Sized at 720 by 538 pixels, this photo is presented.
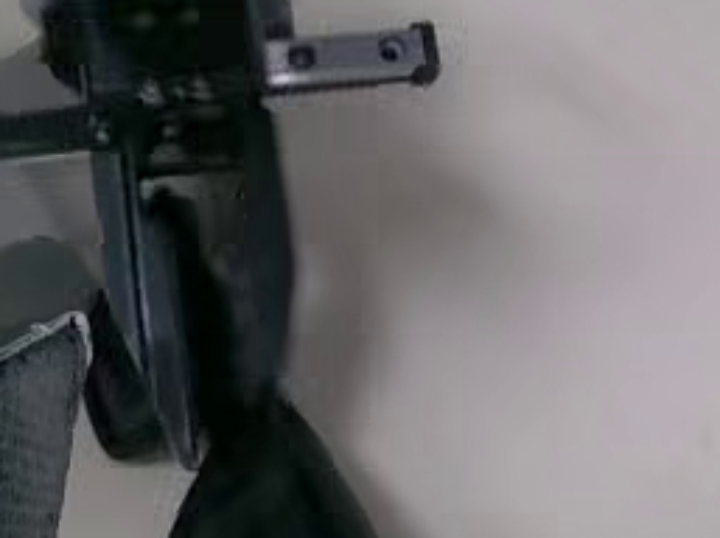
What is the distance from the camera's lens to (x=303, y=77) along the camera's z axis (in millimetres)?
229

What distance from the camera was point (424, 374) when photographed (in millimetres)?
280

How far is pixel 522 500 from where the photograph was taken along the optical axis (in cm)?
25.2

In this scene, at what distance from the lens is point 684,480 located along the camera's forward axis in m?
0.256

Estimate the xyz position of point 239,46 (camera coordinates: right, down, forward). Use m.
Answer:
(-0.023, -0.044, 0.219)

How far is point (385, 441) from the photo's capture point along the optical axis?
26.4 centimetres

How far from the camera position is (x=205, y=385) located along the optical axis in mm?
240

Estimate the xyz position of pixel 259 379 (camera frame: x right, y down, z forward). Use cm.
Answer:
(-2.1, 2.4, 23.9)

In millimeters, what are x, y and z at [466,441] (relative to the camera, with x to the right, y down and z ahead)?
(26, 41, 265)

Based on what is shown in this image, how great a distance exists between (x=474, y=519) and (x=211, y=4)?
12.5 cm

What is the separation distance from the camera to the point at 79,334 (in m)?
0.103

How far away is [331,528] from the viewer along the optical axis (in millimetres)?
219

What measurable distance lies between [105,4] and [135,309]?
0.063 metres

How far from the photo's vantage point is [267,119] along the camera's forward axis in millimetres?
235
